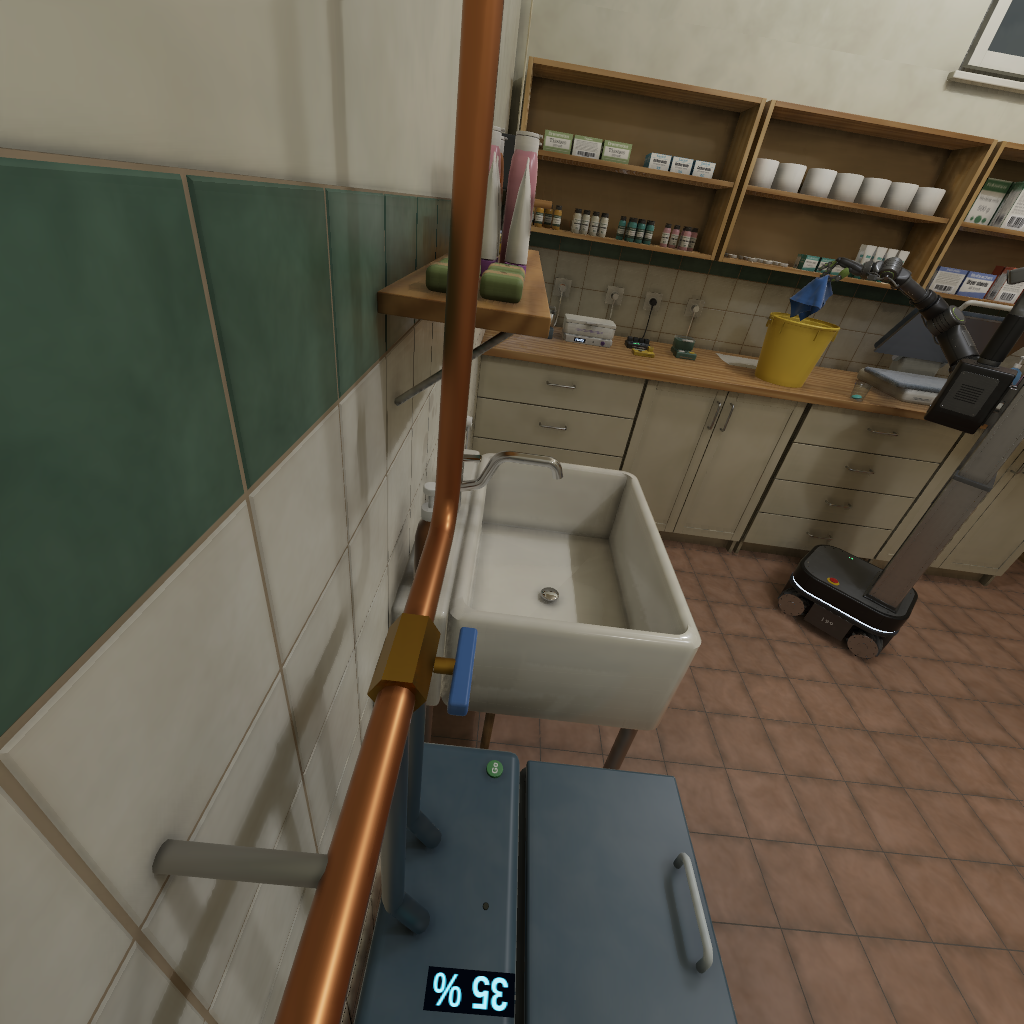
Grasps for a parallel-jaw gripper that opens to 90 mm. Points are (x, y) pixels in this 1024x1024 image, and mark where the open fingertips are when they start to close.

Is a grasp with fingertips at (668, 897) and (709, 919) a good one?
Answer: Yes

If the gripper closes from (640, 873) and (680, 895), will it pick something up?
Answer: No

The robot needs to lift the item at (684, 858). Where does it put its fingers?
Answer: [[667, 908], [713, 919]]

